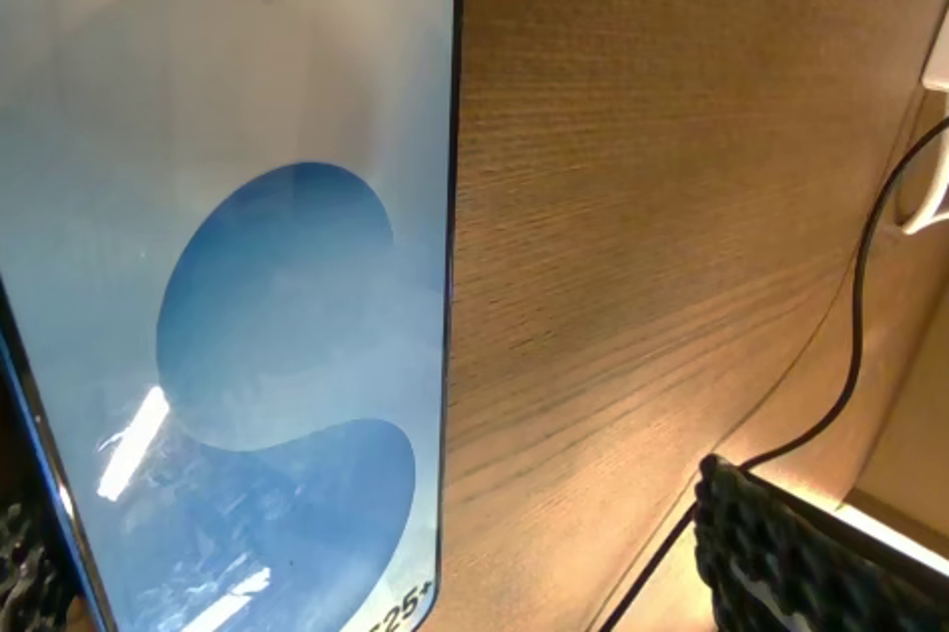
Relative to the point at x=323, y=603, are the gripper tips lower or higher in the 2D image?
higher
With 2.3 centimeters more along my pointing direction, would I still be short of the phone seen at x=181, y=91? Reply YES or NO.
NO
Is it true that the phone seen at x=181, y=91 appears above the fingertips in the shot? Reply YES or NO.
YES
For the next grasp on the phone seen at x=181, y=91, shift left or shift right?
left
